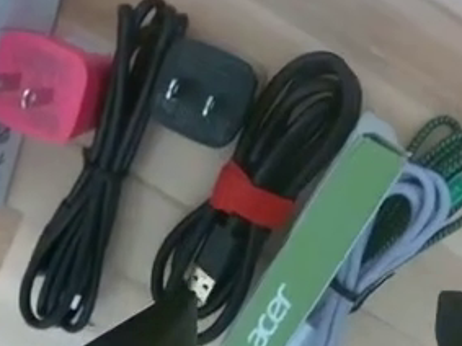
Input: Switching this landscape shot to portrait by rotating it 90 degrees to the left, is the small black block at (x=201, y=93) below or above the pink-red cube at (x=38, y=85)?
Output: Above.
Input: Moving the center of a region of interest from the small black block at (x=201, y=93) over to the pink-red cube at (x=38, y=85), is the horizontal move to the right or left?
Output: Left.
